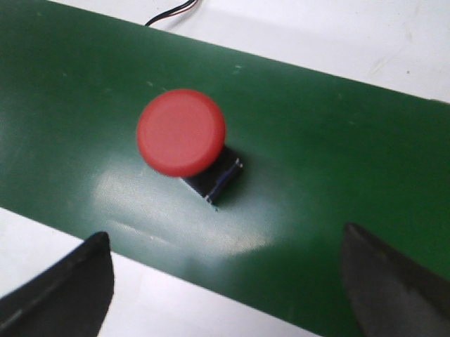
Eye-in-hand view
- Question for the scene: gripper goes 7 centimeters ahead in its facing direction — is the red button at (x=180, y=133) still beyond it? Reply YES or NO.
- NO
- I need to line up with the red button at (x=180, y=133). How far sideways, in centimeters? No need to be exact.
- Left 2 centimeters
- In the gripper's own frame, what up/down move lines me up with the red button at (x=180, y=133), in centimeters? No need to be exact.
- Up 3 centimeters
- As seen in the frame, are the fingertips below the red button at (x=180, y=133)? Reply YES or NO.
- YES
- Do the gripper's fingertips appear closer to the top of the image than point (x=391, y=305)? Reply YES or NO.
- YES
